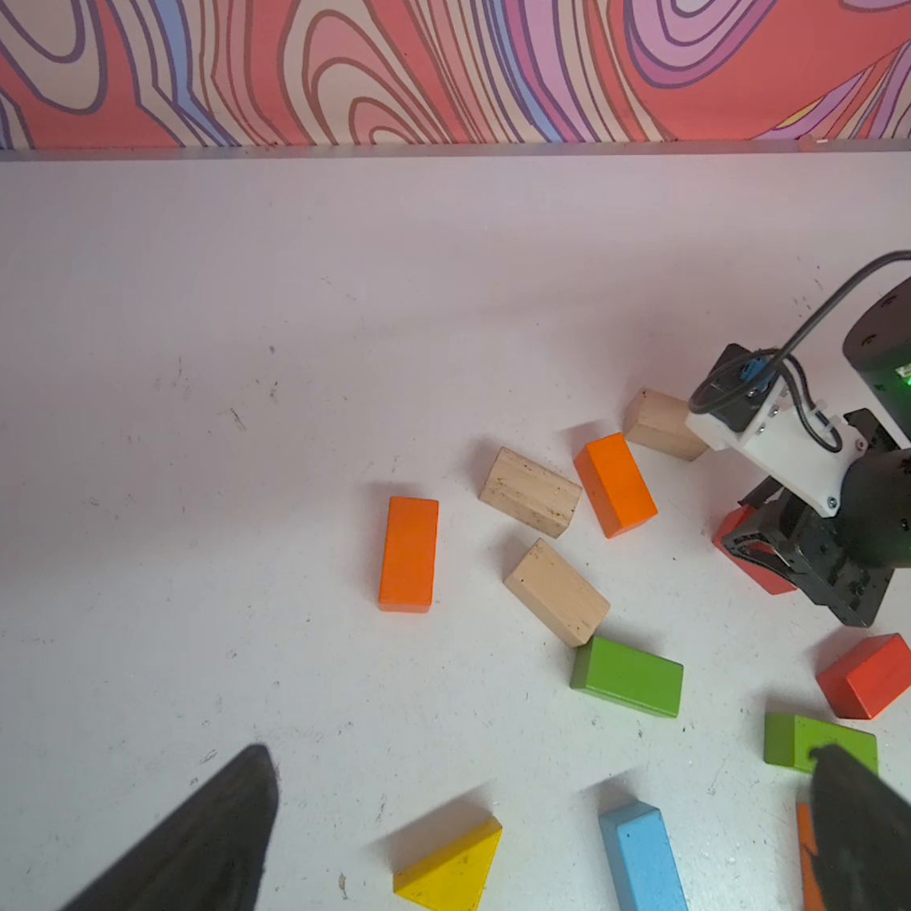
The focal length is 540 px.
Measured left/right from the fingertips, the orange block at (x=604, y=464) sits 4.8 centimetres to the right.
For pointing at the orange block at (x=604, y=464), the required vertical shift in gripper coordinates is down.
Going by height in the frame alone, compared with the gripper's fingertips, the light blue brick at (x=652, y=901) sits lower.
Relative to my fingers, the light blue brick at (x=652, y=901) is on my right.
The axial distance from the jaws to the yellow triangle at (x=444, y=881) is 8.8 centimetres.
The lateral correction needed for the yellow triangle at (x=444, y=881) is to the left.
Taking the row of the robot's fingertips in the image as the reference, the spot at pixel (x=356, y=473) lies above it.
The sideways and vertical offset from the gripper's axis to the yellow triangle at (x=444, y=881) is 4.5 centimetres to the left and 19.9 centimetres down.
